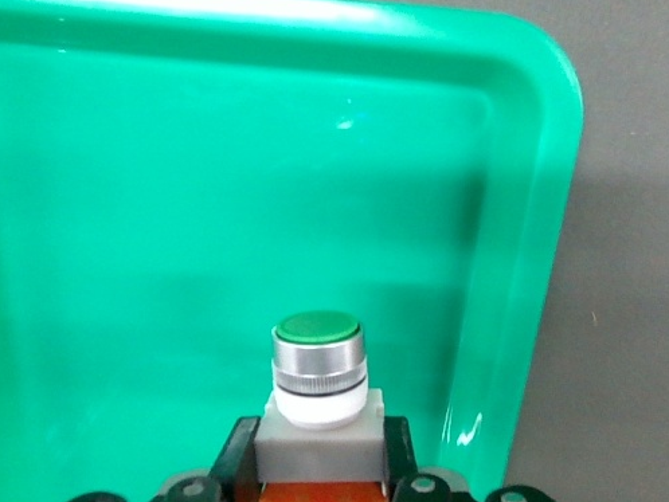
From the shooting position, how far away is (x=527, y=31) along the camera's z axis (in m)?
0.18

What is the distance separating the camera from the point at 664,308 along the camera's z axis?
0.23 meters

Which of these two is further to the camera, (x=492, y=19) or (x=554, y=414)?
(x=554, y=414)

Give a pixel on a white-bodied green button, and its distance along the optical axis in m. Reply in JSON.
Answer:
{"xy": [320, 403], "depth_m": 0.142}

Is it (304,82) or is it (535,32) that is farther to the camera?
(304,82)

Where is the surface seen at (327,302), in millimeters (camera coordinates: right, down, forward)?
(-3, 24, 242)

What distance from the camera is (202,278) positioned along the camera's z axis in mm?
243

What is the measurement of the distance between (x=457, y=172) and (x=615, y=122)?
6.7 centimetres

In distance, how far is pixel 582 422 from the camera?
253mm

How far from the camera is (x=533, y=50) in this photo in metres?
0.18

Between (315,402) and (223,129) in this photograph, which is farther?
(223,129)

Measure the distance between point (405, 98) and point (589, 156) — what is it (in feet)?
0.27

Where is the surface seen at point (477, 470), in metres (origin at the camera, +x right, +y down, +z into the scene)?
(0.066, 0.101, 0.231)

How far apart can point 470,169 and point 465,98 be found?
0.03 metres

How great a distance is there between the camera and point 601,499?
26.6cm

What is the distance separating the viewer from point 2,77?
0.724ft

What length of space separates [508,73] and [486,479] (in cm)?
17.6

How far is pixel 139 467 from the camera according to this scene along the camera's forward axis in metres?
0.28
